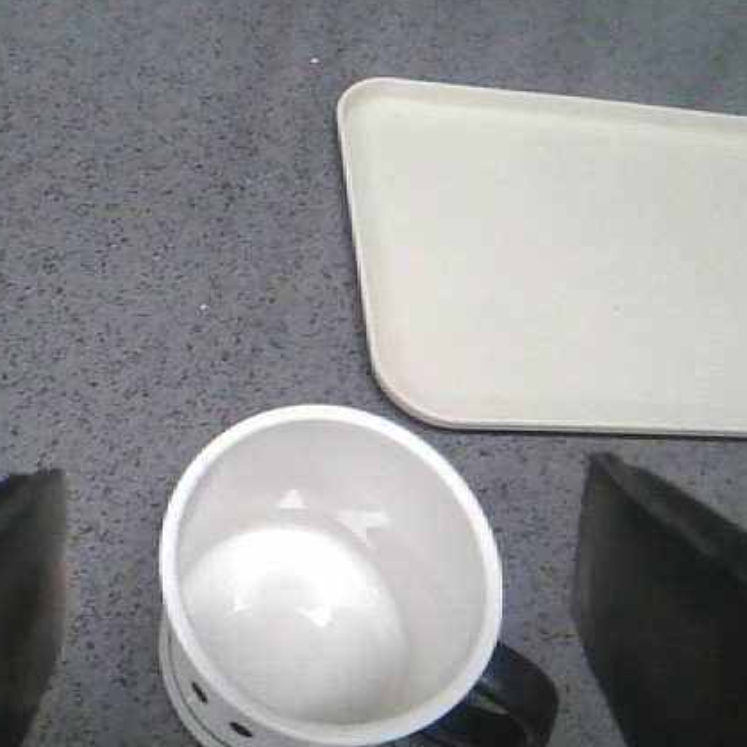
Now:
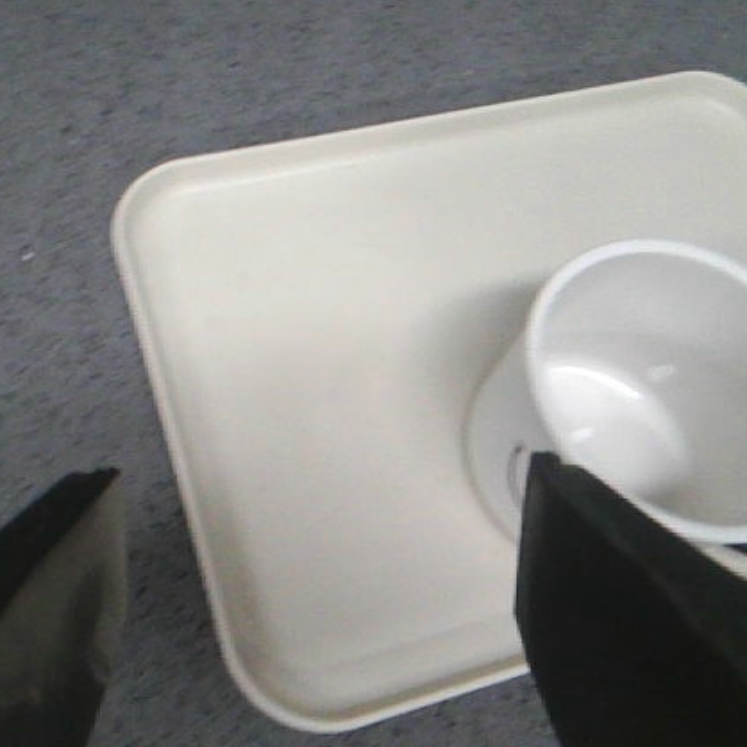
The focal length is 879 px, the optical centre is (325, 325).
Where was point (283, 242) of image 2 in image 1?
[450, 148]
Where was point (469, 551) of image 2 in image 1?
[562, 360]
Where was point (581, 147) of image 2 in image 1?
[675, 146]
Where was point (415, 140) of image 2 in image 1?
[553, 112]
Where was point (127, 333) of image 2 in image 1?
[334, 173]
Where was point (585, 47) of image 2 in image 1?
[683, 92]
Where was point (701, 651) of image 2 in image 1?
on the gripper
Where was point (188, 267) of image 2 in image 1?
[381, 146]
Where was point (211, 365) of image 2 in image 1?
[390, 205]
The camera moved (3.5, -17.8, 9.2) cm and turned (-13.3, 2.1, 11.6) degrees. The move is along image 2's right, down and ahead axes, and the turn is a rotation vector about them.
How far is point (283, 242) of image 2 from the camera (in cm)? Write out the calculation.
Same point in image 1: (450, 148)
Lens distortion: small
With the camera's turn undone = (450, 148) rotated by (13.3, -2.1, -11.6) degrees = (363, -97)
Parallax in y = -97 − 242 = -339 px
Pixels from centre = -97 − 325 = -422 px
Depth = (focal length × move down − pixels from centre × move ahead) / parallax = (879 × (-17.8) − (-422) × 9.2) / (-339) = (-15646.2 − (-3882.4)) / (-339) = -11763.8 / (-339) = 34.7 cm
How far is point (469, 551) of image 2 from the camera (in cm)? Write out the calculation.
Same point in image 1: (562, 360)
Lens distortion: small
With the camera's turn undone = (562, 360) rotated by (13.3, -2.1, -11.6) degrees = (514, 109)
Parallax in y = 109 − 551 = -442 px
Pixels from centre = 109 − 325 = -216 px
Depth = (focal length × move down − pixels from centre × move ahead) / parallax = (879 × (-17.8) − (-216) × 9.2) / (-442) = (-15646.2 − (-1987.2)) / (-442) = -13659 / (-442) = 30.9 cm
